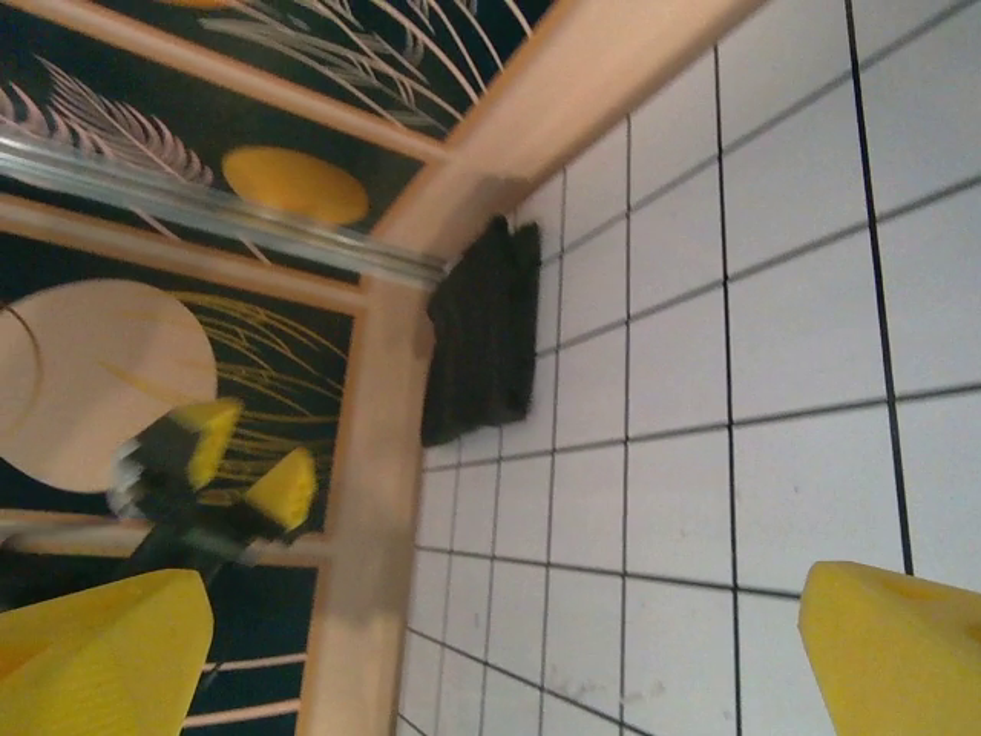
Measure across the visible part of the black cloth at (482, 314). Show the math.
Physical size ~ 22.1 cm
Edge pixels: (476, 428), (487, 226)
Size in pixels = sqrt((487 - 476)**2 + (428 - 226)**2) = 202 px
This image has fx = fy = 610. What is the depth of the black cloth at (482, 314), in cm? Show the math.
Depth = focal length * physical size / size in pixels = 610 * 22.1 / 202 = 66.7 cm
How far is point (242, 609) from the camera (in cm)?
73.3
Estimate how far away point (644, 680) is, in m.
0.41
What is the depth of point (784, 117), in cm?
39.5
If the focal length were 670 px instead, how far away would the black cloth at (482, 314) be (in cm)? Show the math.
Depth = focal length * physical size / size in pixels = 670 * 22.1 / 202 = 73.3 cm
